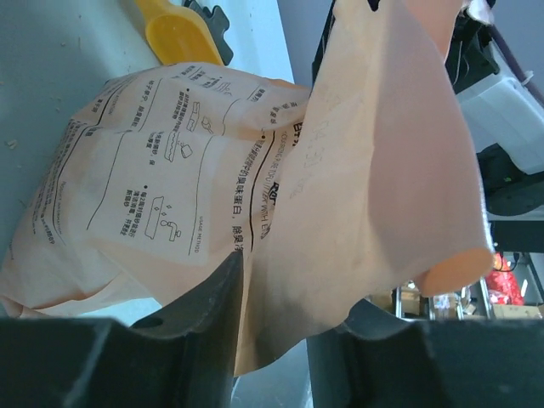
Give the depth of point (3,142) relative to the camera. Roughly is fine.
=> Maybe 211 mm.
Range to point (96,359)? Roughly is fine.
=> Its depth is about 38 mm.
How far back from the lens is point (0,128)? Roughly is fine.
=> I'd estimate 210 mm.
